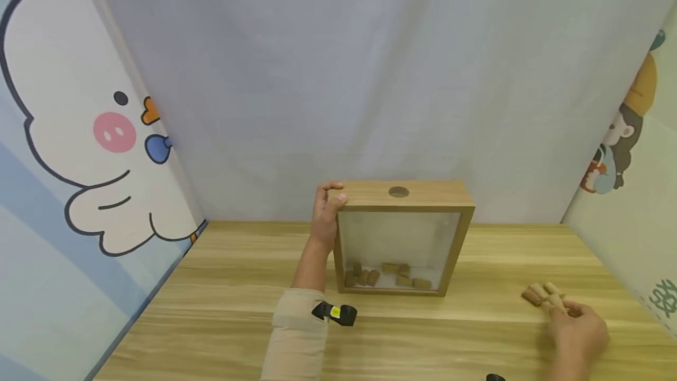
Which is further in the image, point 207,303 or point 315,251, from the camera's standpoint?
point 207,303

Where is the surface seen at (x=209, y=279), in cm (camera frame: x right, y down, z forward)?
(-31.3, 22.8, 62.9)

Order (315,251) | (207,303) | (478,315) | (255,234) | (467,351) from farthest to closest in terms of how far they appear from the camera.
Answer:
(255,234)
(207,303)
(478,315)
(467,351)
(315,251)

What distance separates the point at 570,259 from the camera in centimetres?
62.5

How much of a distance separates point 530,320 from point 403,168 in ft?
1.390

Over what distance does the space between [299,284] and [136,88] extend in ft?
1.880

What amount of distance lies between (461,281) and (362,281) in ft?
0.709

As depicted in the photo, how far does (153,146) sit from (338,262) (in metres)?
0.513

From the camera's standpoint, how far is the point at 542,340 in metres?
0.471

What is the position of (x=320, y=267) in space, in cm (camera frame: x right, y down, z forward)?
(-3.4, 12.5, 40.0)

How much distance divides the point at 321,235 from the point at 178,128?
512 mm

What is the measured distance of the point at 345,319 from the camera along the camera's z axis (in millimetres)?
400

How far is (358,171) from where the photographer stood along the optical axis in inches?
27.70

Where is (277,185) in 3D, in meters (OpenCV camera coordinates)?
(-0.185, -0.020, 0.756)

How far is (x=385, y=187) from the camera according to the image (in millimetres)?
451

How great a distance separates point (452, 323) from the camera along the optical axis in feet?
1.672

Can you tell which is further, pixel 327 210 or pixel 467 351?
pixel 467 351

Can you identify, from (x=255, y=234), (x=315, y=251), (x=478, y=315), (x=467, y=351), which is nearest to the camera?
(x=315, y=251)

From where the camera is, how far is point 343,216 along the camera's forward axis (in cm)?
56.4

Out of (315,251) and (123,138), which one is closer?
(315,251)

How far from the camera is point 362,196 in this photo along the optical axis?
43.2cm

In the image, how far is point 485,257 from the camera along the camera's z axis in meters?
0.643

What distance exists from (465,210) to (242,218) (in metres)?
0.644
